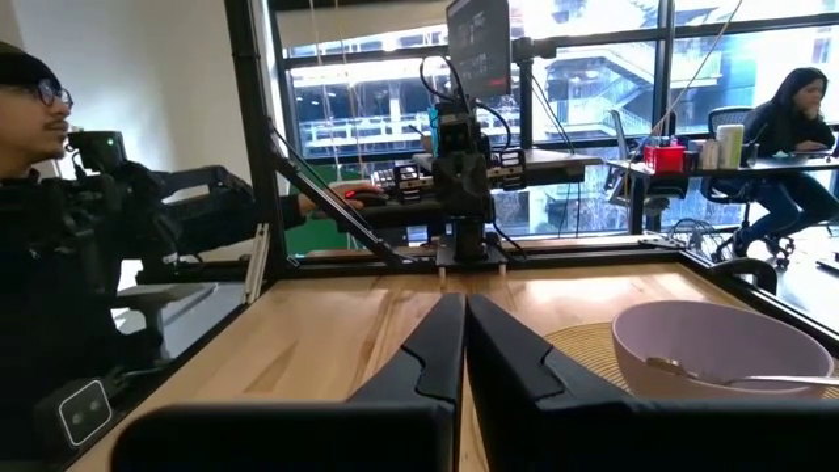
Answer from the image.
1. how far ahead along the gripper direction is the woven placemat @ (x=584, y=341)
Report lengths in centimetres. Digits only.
33.1
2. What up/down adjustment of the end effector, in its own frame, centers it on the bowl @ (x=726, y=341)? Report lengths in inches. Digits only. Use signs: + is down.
6.6
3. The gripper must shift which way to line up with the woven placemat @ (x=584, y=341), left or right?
right
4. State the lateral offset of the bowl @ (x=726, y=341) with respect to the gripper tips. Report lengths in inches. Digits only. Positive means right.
10.3
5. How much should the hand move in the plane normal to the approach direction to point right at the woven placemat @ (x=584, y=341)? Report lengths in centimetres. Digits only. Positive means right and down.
[17.4, 23.5]
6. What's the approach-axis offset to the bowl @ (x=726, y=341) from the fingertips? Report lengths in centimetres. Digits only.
23.1
